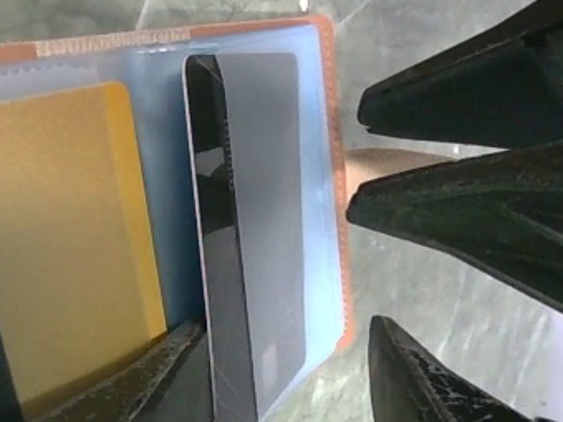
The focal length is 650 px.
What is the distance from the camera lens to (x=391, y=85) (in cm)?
17.1

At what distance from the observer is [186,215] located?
0.456ft

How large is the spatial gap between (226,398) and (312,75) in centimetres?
9.2

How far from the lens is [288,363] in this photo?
17.9cm

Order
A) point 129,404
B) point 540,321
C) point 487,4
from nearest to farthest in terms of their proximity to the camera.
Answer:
point 129,404
point 487,4
point 540,321

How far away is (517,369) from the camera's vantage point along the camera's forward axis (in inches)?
17.36

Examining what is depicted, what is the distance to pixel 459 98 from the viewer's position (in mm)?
169

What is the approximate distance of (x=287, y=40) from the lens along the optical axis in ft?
0.575

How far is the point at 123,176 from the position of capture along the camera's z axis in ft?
0.397

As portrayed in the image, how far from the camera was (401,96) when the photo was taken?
17.1cm

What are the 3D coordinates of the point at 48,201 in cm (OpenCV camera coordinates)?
(-3.8, -0.2, 10.8)

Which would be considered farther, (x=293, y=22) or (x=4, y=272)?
(x=293, y=22)

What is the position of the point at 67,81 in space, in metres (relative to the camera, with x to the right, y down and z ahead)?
(-0.036, -0.022, 0.112)

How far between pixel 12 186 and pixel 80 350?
32 mm

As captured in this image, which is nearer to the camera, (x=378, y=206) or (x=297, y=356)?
(x=378, y=206)

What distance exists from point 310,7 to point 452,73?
49 mm

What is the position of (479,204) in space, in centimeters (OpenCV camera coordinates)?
(4.5, -0.1, 14.8)

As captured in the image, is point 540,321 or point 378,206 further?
point 540,321

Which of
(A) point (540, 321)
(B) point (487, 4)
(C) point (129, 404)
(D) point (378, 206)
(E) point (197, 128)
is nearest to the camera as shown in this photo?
(C) point (129, 404)

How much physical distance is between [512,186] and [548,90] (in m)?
0.040

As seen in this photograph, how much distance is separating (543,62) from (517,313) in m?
0.301

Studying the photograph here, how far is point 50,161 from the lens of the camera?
0.108 meters

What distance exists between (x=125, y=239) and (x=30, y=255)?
2.0 centimetres
